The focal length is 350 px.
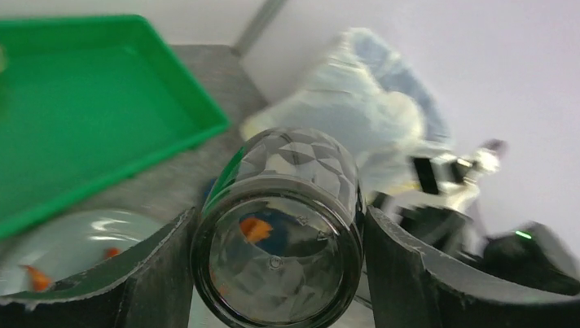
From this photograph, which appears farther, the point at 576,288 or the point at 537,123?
the point at 537,123

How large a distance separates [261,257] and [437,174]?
264 mm

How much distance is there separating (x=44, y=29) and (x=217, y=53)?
37.1 cm

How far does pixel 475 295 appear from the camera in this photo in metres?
0.064

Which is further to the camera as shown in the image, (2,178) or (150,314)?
(2,178)

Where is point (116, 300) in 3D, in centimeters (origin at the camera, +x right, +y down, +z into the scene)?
(-3.4, 2.7, 6.7)

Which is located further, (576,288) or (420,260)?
(576,288)

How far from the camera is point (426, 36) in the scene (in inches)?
25.35

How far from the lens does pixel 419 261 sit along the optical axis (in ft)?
0.294

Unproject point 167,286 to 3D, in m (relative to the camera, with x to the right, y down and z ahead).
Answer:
(-0.034, 0.034, 0.096)

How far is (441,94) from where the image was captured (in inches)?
25.81

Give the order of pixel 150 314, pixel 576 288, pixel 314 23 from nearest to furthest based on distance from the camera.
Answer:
1. pixel 150 314
2. pixel 576 288
3. pixel 314 23

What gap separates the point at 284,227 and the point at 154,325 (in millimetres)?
52

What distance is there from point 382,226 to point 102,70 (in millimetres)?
578

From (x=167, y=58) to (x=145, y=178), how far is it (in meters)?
0.224

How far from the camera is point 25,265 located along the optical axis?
0.346m

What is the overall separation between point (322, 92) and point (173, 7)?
345 millimetres

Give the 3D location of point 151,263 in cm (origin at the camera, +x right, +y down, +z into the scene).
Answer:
(-3.5, 2.5, 8.7)

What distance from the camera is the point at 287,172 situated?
0.417 ft

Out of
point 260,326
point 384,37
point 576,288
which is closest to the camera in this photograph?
point 260,326

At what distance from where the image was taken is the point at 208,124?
1.998 feet

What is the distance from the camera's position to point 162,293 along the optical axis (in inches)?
3.61

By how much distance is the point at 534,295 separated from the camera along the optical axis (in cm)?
6.3
